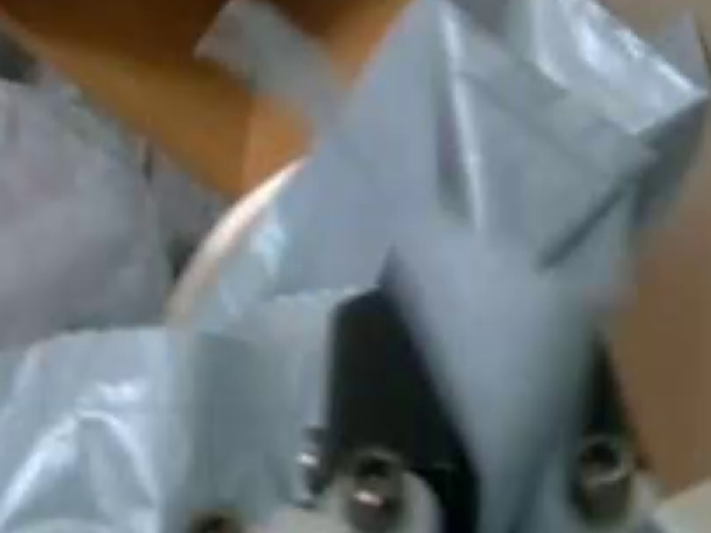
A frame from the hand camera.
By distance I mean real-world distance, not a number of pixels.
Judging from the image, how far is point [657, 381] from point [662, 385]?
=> Measured point to point, point [657, 381] and point [662, 385] are 0.002 metres apart.
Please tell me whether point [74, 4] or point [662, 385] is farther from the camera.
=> Between point [74, 4] and point [662, 385], the object deeper in the scene is point [74, 4].
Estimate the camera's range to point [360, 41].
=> From the lens, point [360, 41] is about 0.566 metres away.
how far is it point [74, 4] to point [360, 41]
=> A string stretched from point [74, 4] to point [360, 41] would measure 0.182 metres.
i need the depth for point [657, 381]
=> The camera's distance to point [657, 381] comes out to 0.270 metres.
